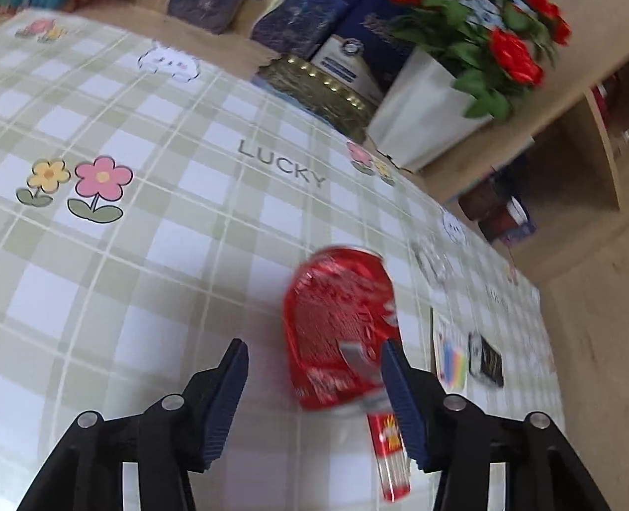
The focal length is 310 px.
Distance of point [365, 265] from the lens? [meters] Maybe 0.181m.
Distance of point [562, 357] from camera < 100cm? Yes.
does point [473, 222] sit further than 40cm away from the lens Yes.
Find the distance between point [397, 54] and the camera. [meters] Its depth is about 0.538m.
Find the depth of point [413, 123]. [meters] Point [413, 123] sits about 0.438m away.
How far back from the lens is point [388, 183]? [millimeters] It's about 389mm away.
